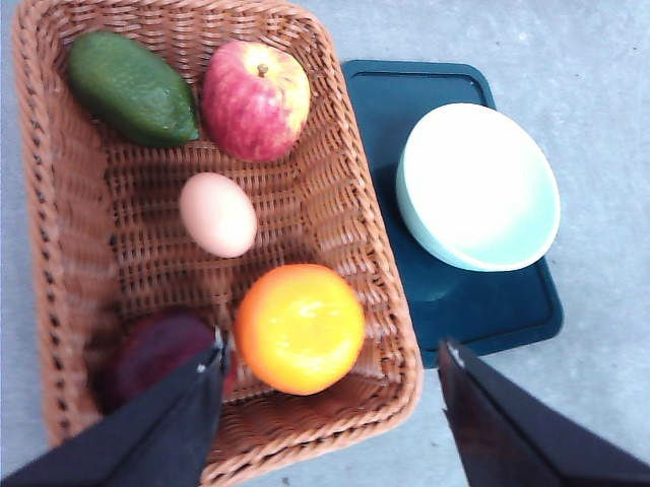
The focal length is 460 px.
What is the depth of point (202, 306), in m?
0.30
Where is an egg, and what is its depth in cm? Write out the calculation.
Pixel: (218, 213)
Edge pixels: (189, 178), (246, 251)
Span in pixels = √((246 - 189)² + (251 - 178)²) = 93 px
Physical span ≈ 5.8 cm
Depth = focal length · physical span / span in pixels = 460 · 5.8 / 93 = 28.7 cm
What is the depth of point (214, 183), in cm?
29.0
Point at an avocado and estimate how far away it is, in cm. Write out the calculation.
Pixel: (133, 88)
Edge pixels: (109, 125), (158, 56)
Span in pixels = √((158 - 109)² + (125 - 56)²) = 85 px
Physical span ≈ 5.2 cm
Depth = focal length · physical span / span in pixels = 460 · 5.2 / 85 = 28.1 cm
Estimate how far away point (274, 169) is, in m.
0.35
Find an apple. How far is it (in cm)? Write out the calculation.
Pixel: (256, 99)
Edge pixels: (235, 158), (272, 47)
Span in pixels = √((272 - 235)² + (158 - 47)²) = 117 px
Physical span ≈ 7.6 cm
Depth = focal length · physical span / span in pixels = 460 · 7.6 / 117 = 29.9 cm
